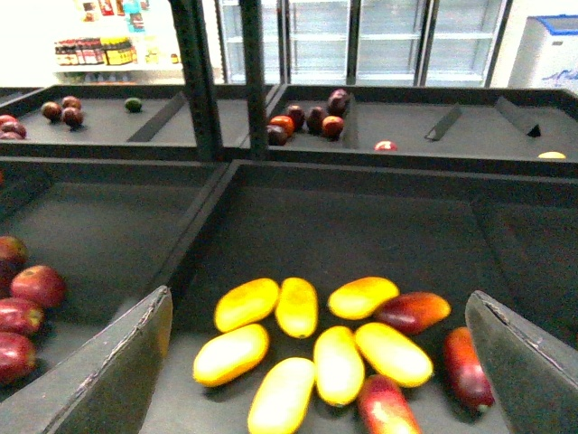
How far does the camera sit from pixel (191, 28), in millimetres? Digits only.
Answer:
767
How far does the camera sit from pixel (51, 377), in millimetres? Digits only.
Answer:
66
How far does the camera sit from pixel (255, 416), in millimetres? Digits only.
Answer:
428
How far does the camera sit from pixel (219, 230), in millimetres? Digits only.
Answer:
820
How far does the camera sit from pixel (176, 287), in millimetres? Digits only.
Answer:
621
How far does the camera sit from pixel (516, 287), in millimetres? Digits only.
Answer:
643
